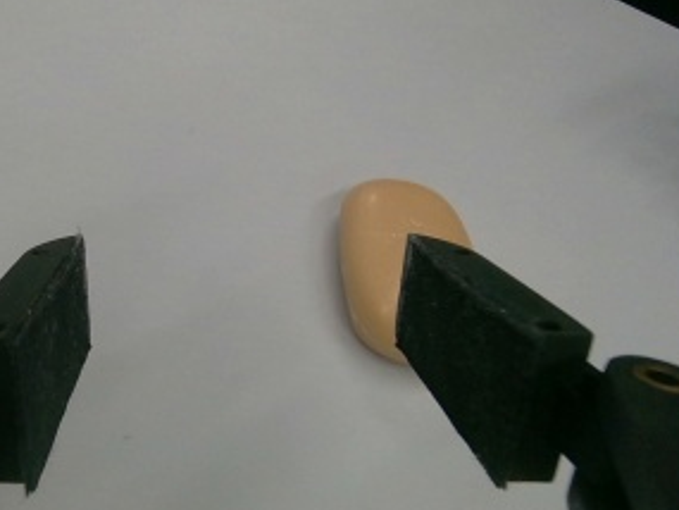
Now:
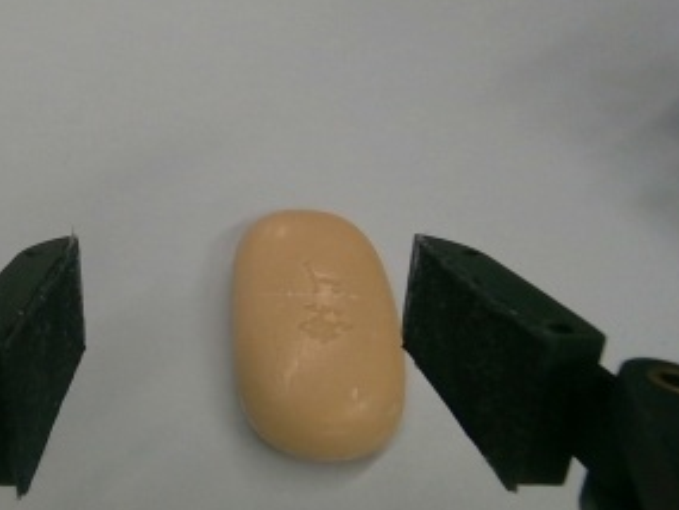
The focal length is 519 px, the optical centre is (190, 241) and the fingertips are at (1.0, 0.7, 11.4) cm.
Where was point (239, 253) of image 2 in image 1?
[342, 215]
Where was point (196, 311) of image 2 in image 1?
[301, 260]
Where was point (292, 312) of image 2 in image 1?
[388, 263]
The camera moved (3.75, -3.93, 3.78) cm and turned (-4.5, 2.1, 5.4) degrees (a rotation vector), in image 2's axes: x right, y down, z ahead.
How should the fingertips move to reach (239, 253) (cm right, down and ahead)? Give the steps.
Match in image 1: (342, 215)
Lens distortion: small
Without the rotation = (342, 215) rotated by (4.5, -2.1, -5.4) degrees = (318, 161)
Shift in y = 161 − 253 = -92 px
Pixels from centre = 161 − 241 = -80 px
Depth = (focal length × move down − pixels from centre × move ahead) ÷ shift = (519 × (-3.93) − (-80) × 3.78) ÷ (-92) = (-2039.67 − (-302.4)) ÷ (-92) = -1737.27 ÷ (-92) = 18.9 cm
Right of the camera = (x − centre x) × depth ÷ focal length = (239 − 190) × 18.9 ÷ 519 = 1.8 cm
Down from the camera = (y − centre y) × depth ÷ focal length = (253 − 241) × 18.9 ÷ 519 = 0.4 cm
Offset = (right, down, depth) − fingertips = (1.8, 0.4, 18.9) − (1.0, 0.7, 11.4) = (0.8, -0.3, 7.5) cm
Between the fingers? no
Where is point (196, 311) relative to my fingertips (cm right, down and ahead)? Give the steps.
Match in image 1: (301, 260)
Lens distortion: small
Without the rotation = (301, 260) rotated by (4.5, -2.1, -5.4) degrees = (281, 210)
Shift in y = 210 − 311 = -101 px
Pixels from centre = 210 − 241 = -31 px
Depth = (focal length × move down − pixels from centre × move ahead) ÷ shift = (519 × (-3.93) − (-31) × 3.78) ÷ (-101) = (-2039.67 − (-117.18)) ÷ (-101) = -1922.49 ÷ (-101) = 19.0 cm
Right of the camera = (x − centre x) × depth ÷ focal length = (196 − 190) × 19.0 ÷ 519 = 0.2 cm
Down from the camera = (y − centre y) × depth ÷ focal length = (311 − 241) × 19.0 ÷ 519 = 2.6 cm
Offset = (right, down, depth) − fingertips = (0.2, 2.6, 19.0) − (1.0, 0.7, 11.4) = (-0.8, 1.9, 7.6) cm
Between the fingers? no
